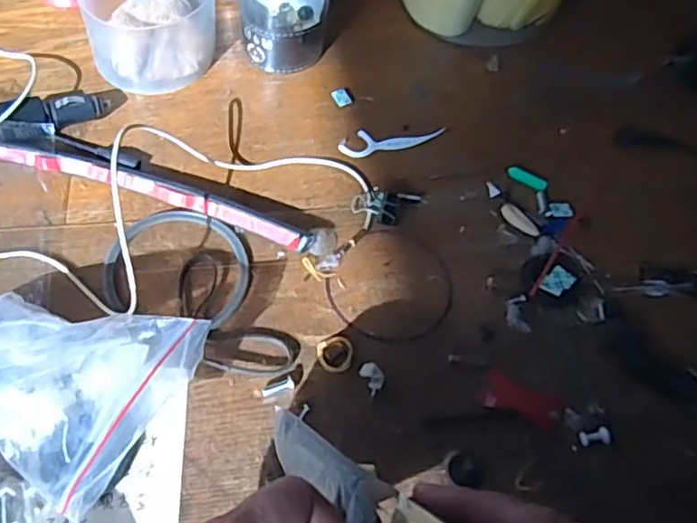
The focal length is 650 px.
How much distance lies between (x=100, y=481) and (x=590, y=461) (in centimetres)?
24.6

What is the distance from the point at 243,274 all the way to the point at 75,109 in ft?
0.547

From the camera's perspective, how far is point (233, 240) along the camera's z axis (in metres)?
0.393

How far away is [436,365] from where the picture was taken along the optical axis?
373 millimetres

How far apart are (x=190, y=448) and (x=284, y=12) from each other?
330 millimetres

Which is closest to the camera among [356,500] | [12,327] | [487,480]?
[356,500]

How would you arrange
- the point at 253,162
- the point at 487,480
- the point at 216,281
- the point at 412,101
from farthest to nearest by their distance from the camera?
the point at 412,101 > the point at 253,162 > the point at 216,281 > the point at 487,480

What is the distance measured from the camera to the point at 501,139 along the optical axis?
1.530 feet

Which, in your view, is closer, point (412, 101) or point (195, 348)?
point (195, 348)

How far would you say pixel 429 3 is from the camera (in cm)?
49.7

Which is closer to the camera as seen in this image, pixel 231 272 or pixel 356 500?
pixel 356 500

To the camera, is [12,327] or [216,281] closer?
[12,327]

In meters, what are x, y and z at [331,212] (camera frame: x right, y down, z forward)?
(-0.013, -0.032, 0.417)

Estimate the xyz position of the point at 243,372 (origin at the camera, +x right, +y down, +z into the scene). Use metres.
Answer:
(-0.059, 0.061, 0.355)

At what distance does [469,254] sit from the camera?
0.412 metres

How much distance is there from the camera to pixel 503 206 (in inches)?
17.06

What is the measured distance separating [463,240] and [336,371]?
119 mm

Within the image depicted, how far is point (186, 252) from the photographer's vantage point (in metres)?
0.388

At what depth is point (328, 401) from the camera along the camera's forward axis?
35.4 centimetres

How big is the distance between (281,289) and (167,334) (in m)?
0.092

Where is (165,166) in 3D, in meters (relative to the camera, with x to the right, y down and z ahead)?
(-0.124, -0.064, 0.419)

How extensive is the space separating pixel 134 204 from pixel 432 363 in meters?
0.206

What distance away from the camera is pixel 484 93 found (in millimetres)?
488
